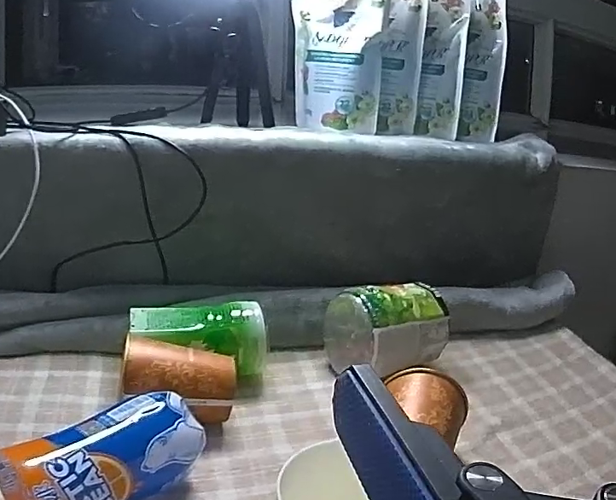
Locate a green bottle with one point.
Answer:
[211, 333]

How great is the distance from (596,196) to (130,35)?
102.3 cm

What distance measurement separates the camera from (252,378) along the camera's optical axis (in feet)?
1.493

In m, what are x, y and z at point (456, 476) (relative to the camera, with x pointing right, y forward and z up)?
(0.028, 0.085, -0.039)

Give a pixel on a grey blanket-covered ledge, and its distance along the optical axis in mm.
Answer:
(207,220), 487 mm

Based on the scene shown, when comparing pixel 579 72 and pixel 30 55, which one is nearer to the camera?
pixel 30 55

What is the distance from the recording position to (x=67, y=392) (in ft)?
1.264

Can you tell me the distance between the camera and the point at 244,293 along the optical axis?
0.503 meters

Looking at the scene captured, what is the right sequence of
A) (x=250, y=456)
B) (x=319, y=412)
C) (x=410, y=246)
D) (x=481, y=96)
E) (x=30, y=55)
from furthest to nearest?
(x=30, y=55), (x=481, y=96), (x=410, y=246), (x=319, y=412), (x=250, y=456)

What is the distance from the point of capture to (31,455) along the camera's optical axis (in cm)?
23.4

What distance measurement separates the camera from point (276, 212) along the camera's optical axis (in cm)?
50.8

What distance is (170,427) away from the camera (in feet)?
0.960

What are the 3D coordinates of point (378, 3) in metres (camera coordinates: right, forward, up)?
(0.100, 0.588, 0.291)

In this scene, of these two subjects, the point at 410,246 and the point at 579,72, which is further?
the point at 579,72

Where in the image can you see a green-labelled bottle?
(384, 323)

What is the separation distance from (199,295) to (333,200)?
16.1 cm

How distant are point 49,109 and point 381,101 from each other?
31.76 inches

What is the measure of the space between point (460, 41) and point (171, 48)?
2.493 feet

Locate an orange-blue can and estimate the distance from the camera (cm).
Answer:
(100, 469), 25.2 cm

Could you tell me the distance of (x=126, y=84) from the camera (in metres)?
1.144

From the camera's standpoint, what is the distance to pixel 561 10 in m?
1.420
